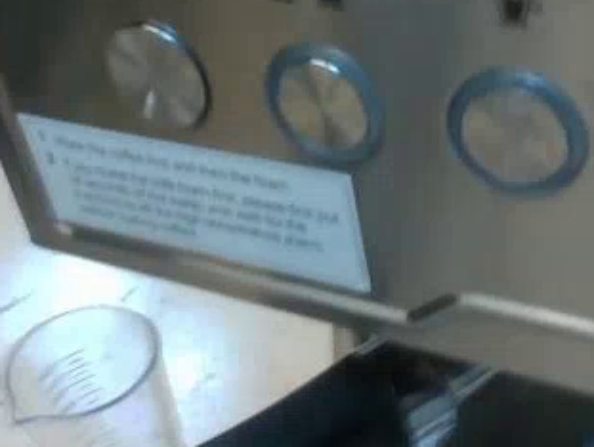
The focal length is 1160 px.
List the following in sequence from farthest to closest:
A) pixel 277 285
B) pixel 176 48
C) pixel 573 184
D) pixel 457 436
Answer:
pixel 457 436, pixel 277 285, pixel 176 48, pixel 573 184

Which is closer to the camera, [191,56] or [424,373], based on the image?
[191,56]

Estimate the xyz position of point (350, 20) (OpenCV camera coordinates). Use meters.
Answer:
(0.007, -0.028, 0.165)

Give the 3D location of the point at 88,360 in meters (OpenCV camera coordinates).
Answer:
(-0.072, 0.047, 0.399)

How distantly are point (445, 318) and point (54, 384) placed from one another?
0.23 m

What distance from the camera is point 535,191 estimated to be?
0.550ft

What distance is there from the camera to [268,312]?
54.9cm

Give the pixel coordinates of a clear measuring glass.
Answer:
[88, 365]

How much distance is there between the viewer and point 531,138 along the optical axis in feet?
0.53

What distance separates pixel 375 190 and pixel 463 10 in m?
0.04

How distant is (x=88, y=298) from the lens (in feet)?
1.89

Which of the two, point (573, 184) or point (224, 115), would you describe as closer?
point (573, 184)

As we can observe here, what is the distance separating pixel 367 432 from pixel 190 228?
0.06 meters

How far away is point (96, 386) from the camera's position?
0.40m

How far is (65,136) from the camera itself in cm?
21.2

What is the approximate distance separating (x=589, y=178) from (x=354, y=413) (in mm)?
84

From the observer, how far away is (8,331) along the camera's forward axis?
0.57 meters

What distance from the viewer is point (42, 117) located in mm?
211
